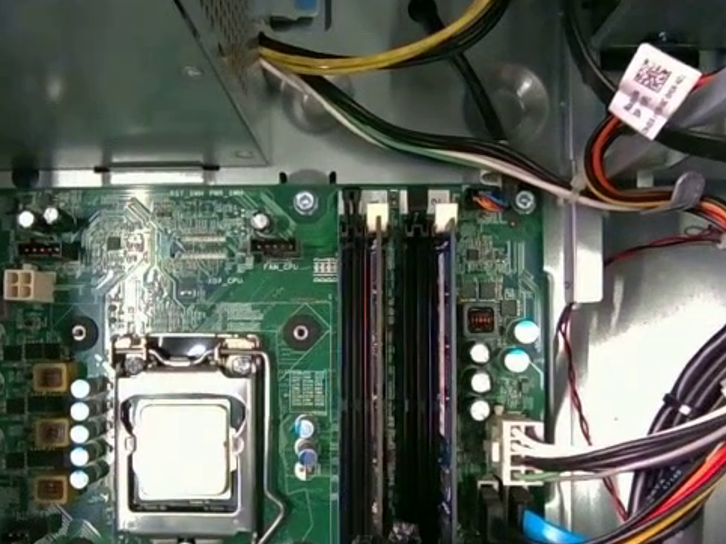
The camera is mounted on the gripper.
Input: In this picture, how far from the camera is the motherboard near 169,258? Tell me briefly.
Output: Seen from the camera, the motherboard near 169,258 lies at a depth of 20.1 cm.
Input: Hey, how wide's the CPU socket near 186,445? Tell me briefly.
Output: Edge to edge, the CPU socket near 186,445 spans 4.9 cm.
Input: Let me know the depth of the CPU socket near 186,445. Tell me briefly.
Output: The distance between the lens and the CPU socket near 186,445 is 19.4 cm.
